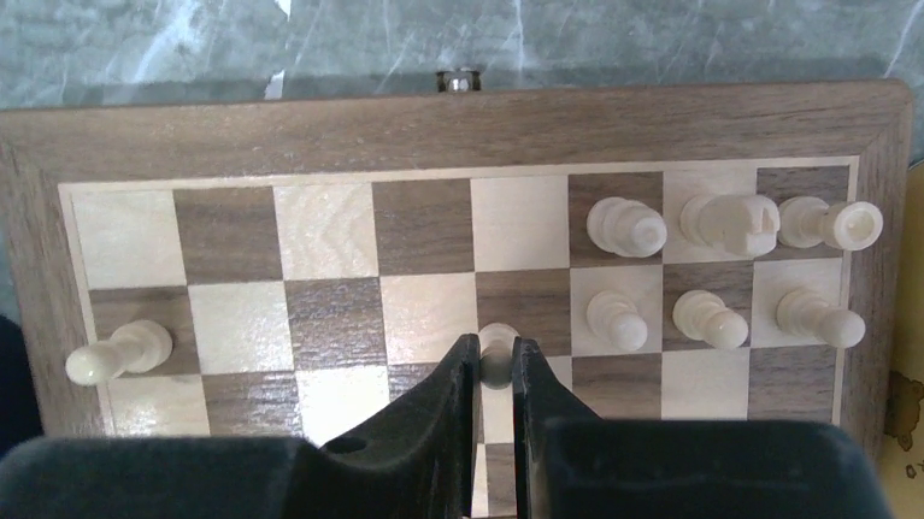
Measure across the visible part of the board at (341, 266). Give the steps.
Actual size ≈ 28.6 cm
Opposite edges: (15, 266), (895, 266)
Apparent size = 895 - 15 = 880 px
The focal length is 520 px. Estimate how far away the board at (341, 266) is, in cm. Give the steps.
Distance = focal length × actual size / apparent size = 520 × 28.6 / 880 = 16.9 cm
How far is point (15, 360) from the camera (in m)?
0.18
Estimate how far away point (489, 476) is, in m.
0.18
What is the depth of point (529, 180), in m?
0.17
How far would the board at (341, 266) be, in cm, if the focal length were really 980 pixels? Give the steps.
Distance = focal length × actual size / apparent size = 980 × 28.6 / 880 = 31.9 cm
